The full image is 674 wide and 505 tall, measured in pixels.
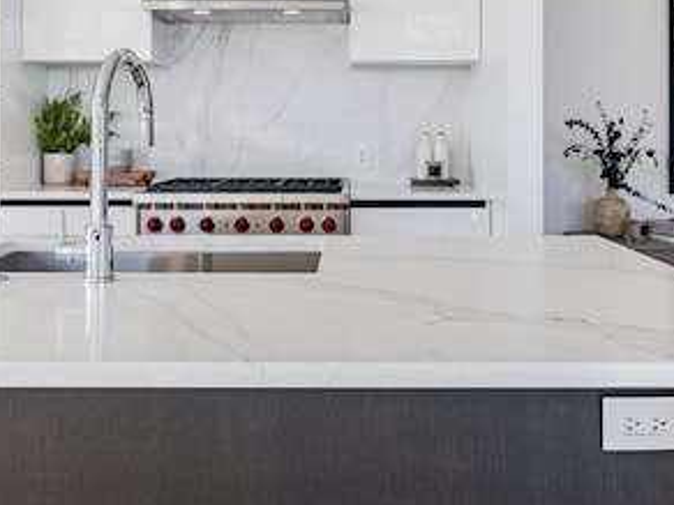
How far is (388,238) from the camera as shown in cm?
239

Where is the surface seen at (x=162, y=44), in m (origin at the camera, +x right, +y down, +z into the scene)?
(-0.76, -0.91, 4.34)

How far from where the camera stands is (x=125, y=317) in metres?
1.35

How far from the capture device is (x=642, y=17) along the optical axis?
4.66 meters

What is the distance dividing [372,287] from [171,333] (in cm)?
47

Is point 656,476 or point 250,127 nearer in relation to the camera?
point 656,476

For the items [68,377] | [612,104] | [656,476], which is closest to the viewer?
[68,377]

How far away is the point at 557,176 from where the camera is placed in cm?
469

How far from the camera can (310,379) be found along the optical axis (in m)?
1.11

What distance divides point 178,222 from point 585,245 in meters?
1.90

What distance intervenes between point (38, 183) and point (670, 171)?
2809 millimetres

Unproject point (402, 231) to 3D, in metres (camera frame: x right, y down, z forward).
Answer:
(0.24, -0.08, 3.88)

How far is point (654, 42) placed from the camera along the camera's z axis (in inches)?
184

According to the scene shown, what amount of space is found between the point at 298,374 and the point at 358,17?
126 inches

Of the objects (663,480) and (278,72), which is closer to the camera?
(663,480)

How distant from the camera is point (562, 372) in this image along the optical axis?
113 cm

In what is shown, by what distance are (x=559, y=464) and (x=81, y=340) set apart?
0.60m

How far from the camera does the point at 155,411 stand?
125 centimetres

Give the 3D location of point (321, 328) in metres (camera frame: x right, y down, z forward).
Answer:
(-0.02, 0.09, 1.29)

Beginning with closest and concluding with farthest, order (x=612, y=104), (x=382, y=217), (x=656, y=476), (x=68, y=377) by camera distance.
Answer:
1. (x=68, y=377)
2. (x=656, y=476)
3. (x=382, y=217)
4. (x=612, y=104)

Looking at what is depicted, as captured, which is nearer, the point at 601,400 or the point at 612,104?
the point at 601,400

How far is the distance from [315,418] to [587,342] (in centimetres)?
34

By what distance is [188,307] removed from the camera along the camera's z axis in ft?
4.63
